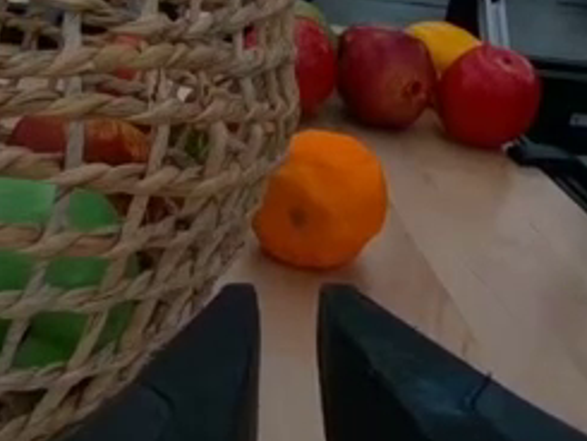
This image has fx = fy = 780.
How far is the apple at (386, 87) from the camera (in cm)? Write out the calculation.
True size ≈ 8.5 cm
Endpoints: (386, 27), (386, 128)
Size in the image = 128 - 27 = 101 px
Distance = focal length * true size / size in the image = 780 * 8.5 / 101 = 65.6 cm
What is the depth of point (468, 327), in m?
0.398
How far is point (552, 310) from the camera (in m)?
0.422
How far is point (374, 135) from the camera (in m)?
0.620
